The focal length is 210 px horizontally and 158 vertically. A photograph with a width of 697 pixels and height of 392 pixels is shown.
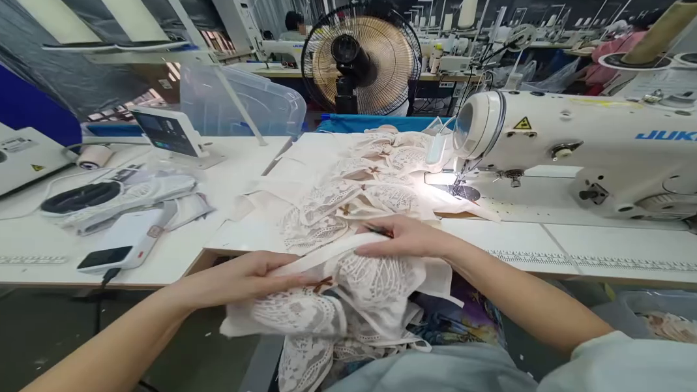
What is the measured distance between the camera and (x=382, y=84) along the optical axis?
0.878 meters

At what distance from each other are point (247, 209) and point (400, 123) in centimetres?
70.9

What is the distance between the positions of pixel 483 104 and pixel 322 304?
0.371 metres

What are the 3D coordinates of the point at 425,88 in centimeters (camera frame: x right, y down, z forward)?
(63.7, -115.0, 164.4)

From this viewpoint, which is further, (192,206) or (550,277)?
(192,206)

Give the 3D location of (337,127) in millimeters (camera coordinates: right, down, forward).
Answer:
(-38, -369, 870)

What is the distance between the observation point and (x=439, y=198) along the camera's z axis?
1.324 feet

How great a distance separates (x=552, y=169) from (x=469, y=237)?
0.984 ft

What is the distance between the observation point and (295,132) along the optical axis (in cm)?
85.5

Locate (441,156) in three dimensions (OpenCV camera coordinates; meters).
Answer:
(0.158, -0.088, 0.333)

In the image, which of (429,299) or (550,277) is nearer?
(550,277)

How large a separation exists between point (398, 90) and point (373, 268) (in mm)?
973

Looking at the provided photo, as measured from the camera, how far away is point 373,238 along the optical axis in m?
0.250

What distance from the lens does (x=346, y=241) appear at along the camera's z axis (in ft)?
0.834

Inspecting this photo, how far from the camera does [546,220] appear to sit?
1.115 ft

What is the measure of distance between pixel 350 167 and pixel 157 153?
584mm

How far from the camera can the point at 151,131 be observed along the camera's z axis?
0.615 metres

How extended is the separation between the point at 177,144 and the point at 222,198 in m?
0.256

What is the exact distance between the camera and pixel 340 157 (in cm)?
55.9

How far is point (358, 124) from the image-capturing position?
2.821ft
